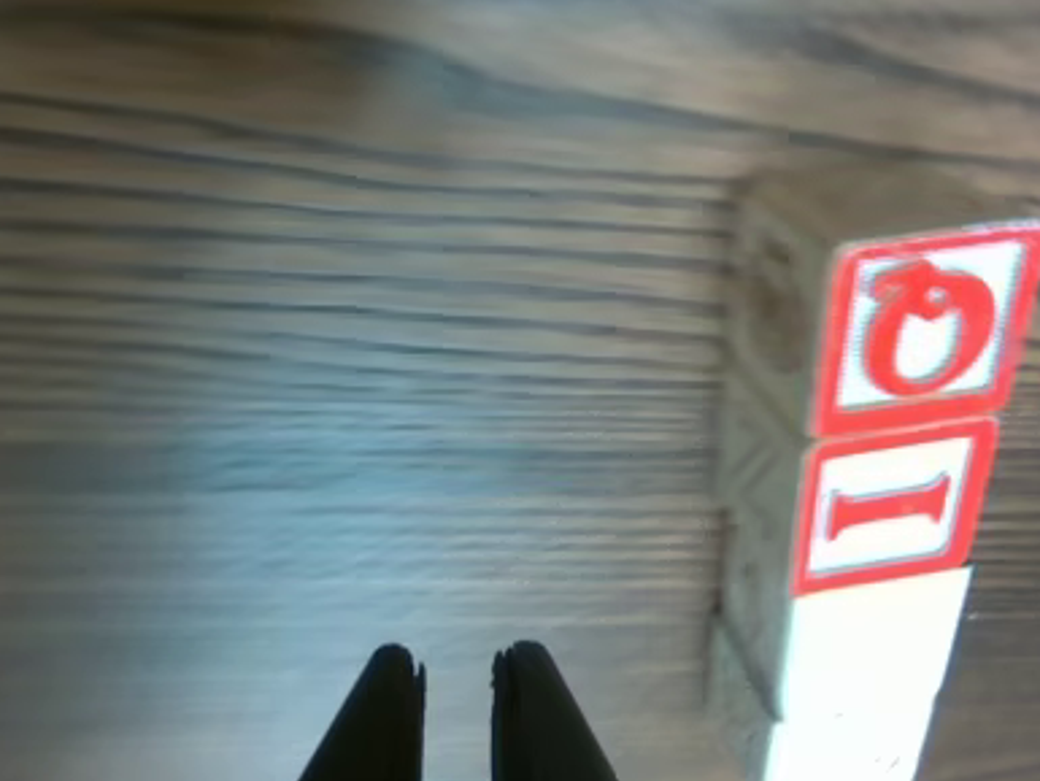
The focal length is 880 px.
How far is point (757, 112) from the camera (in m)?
0.13
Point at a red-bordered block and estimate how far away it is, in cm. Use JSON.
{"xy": [933, 295], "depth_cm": 11.6}
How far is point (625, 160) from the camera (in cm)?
13.3
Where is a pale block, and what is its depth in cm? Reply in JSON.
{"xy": [884, 258], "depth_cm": 11.3}
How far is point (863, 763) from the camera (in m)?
0.16
